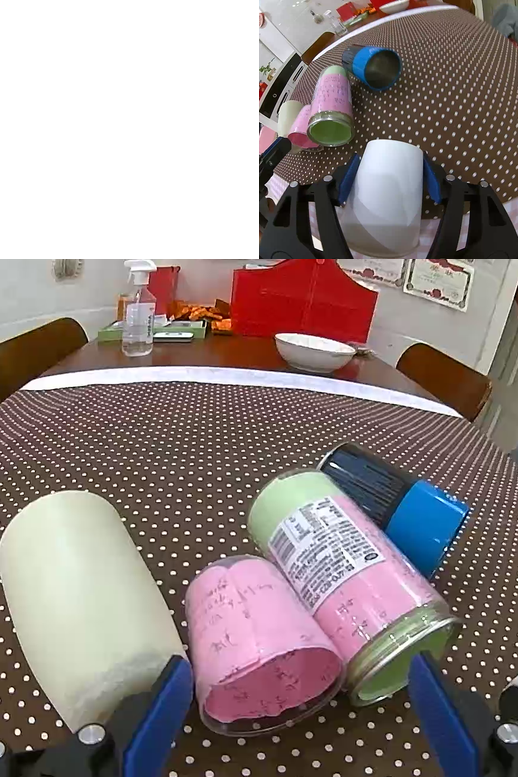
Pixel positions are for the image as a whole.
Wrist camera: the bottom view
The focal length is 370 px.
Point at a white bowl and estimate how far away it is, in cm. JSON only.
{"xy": [315, 351], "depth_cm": 62.0}
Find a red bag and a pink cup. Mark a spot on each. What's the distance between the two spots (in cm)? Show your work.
Red bag: at (301, 296), depth ≈ 83.3 cm
Pink cup: at (260, 644), depth ≈ 13.4 cm
Gap across the image ≈ 78.0 cm
Depth gap = 83.3 − 13.4 = 69.9 cm
Total distance = √(gap across the image² + depth gap²) = √(78.0² + 69.9²) = 104.7 cm
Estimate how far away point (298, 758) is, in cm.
16.4
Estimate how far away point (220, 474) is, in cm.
32.8
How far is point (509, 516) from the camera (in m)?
0.386
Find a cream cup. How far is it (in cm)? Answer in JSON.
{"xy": [86, 595], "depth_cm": 12.9}
